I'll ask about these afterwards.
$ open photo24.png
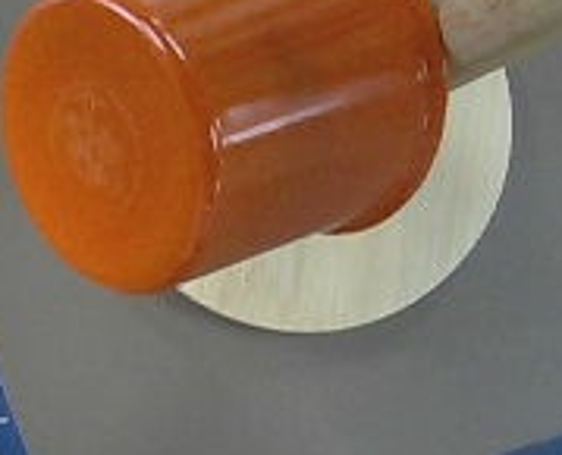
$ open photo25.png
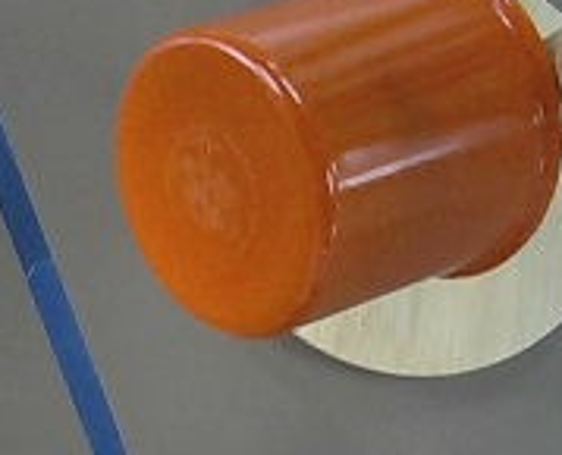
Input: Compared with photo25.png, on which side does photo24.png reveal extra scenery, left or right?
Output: right
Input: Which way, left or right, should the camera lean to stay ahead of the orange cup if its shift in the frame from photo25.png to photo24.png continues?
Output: left
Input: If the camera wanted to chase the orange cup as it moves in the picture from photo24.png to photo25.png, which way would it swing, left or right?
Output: right
